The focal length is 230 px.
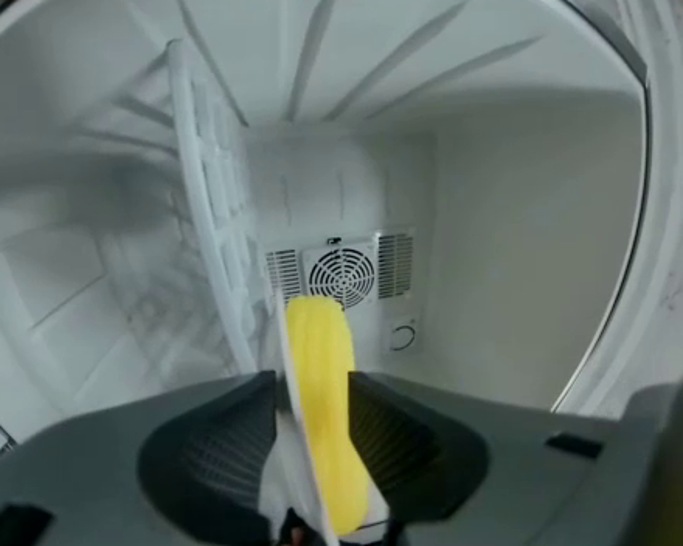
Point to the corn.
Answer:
(322, 407)

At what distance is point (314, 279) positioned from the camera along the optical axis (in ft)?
0.894

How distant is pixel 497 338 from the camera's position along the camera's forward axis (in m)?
0.224

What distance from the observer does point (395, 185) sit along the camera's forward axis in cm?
25.3

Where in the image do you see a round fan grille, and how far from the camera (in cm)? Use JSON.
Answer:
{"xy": [345, 273], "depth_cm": 27.7}

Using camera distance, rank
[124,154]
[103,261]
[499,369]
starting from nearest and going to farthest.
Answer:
[124,154] < [103,261] < [499,369]

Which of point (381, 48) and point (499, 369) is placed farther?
point (499, 369)

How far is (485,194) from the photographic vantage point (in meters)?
0.205

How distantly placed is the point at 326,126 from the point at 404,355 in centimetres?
34.3

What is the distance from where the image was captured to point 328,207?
246mm

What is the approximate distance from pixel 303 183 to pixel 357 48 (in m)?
0.165

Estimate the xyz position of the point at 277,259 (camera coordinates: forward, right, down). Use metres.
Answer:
(0.257, -0.073, -0.015)

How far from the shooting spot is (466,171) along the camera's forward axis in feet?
0.715

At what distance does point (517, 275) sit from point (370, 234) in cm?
15.9

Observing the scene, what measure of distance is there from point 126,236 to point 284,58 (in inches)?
9.82

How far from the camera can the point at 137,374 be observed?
0.197 metres

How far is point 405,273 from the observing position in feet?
1.004

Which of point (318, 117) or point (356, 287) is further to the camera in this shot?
point (356, 287)

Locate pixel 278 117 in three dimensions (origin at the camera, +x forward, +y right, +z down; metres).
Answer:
(0.158, -0.048, -0.124)
